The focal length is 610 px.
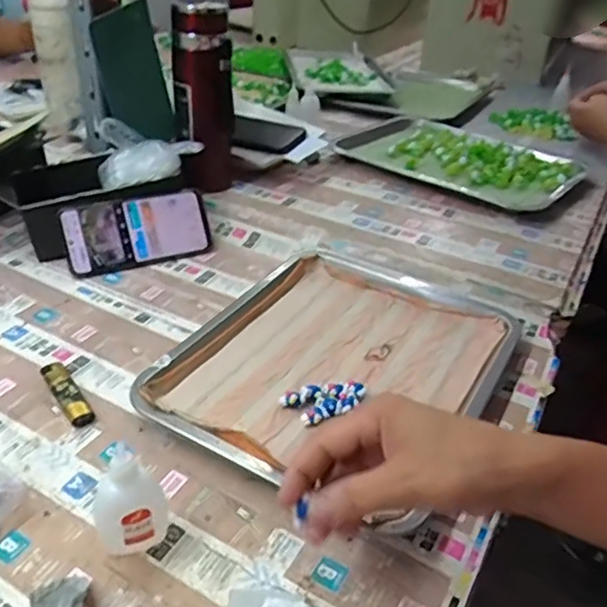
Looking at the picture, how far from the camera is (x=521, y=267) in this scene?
66.6 cm

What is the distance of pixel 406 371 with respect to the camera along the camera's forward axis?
0.57 meters

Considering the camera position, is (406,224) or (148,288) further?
(406,224)

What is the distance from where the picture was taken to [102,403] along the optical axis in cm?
51.8

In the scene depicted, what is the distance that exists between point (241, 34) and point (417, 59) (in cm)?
40.7

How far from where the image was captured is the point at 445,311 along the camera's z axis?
629 millimetres

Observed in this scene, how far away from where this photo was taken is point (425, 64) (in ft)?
4.36

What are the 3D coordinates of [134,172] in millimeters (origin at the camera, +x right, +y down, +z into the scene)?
(-193, -150, 695)

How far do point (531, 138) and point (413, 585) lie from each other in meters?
0.75

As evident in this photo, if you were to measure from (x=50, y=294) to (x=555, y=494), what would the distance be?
520mm

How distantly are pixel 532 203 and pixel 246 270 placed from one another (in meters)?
0.37

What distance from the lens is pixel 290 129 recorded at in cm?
84.4

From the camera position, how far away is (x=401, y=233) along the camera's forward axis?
2.394 ft

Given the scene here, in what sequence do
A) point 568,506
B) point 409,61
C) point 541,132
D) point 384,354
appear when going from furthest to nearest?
point 409,61
point 541,132
point 384,354
point 568,506

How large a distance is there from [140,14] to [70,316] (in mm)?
394

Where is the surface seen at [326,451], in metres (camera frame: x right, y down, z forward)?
(0.013, 0.085, 0.352)

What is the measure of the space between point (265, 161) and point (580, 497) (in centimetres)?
59.0

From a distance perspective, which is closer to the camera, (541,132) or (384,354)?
(384,354)

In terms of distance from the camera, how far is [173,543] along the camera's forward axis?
0.42 metres

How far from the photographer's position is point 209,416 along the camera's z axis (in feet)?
1.65

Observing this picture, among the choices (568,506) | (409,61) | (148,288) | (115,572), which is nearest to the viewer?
(568,506)

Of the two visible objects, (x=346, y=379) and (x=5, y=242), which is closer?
(x=346, y=379)

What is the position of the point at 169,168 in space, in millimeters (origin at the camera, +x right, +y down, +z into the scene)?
(-151, -152, 689)
